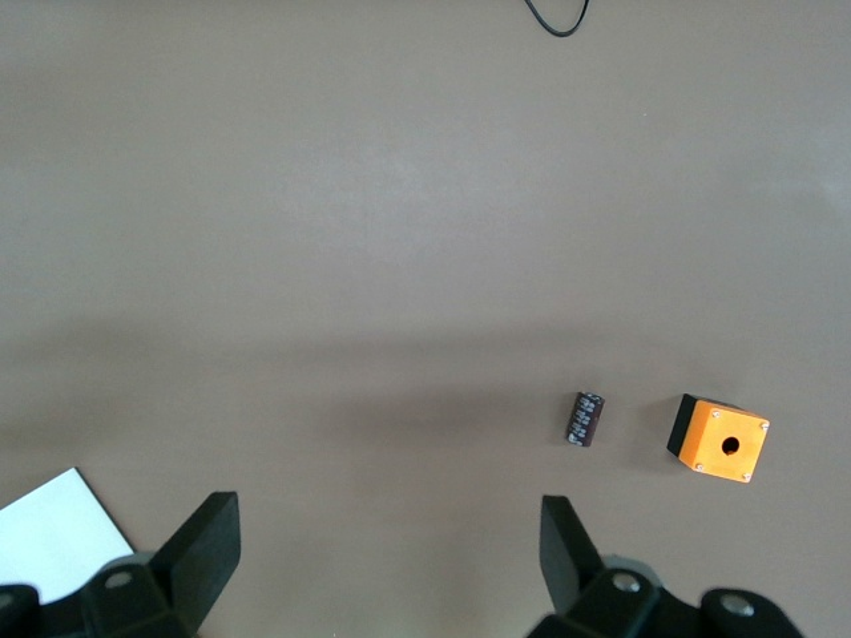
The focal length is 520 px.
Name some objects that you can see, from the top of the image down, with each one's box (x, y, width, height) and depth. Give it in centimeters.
- orange and black box: [668, 393, 102, 89], 58.7 cm
- white square sheet: [0, 468, 133, 137], 56.7 cm

